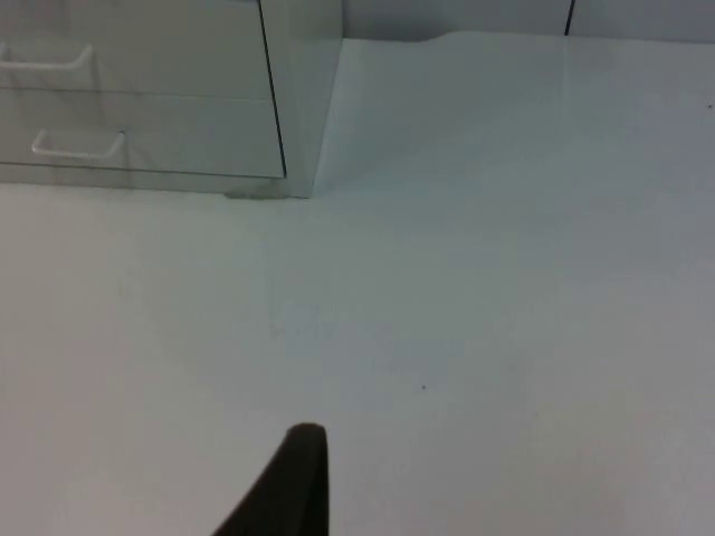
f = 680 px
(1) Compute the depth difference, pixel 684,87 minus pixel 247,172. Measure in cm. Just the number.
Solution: 9.7
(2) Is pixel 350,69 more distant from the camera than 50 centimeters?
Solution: Yes.
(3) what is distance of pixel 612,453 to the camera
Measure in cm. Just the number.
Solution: 41.8
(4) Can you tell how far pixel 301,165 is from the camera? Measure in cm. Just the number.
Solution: 54.5
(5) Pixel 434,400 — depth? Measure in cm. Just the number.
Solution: 44.5
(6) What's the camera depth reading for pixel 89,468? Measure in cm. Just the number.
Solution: 42.3
